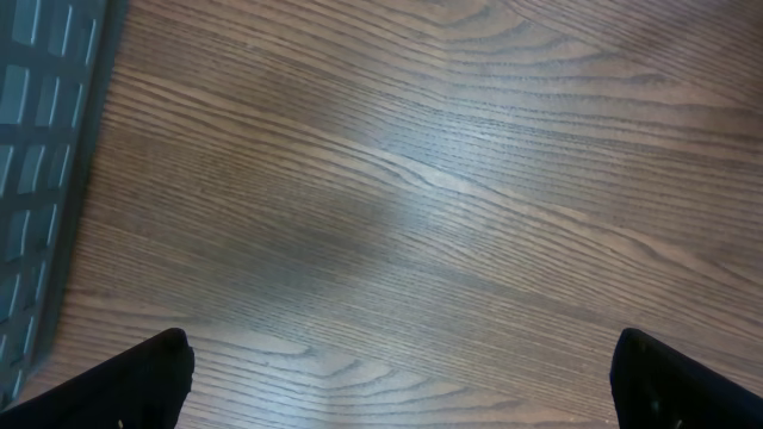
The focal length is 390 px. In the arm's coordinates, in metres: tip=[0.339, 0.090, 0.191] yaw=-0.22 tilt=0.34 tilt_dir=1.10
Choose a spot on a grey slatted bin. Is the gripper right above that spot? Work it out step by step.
Grey slatted bin: at (60, 33)
Spot straight below the gripper: (359, 228)
Error right in the picture ≈ -0.150 m
Error up in the picture ≈ 0.110 m
Picture right, in the arm's axes = (cos(yaw), sin(yaw)) = (cos(-0.22), sin(-0.22)) = (0.976, -0.218)
Picture up, in the arm's axes = (-sin(yaw), cos(yaw)) = (0.218, 0.976)
Move = error right · picture right + error up · picture up = -0.150 · (0.976, -0.218) + 0.110 · (0.218, 0.976) = (-0.122, 0.140) m
Target = tip + move = (0.339, 0.090) + (-0.122, 0.140) = (0.217, 0.230) m
Distance to move = √((-0.122)² + 0.140²) = 0.186 m
Lined up (within 0.02 m)? 0.186 ≥ 0.02, so no
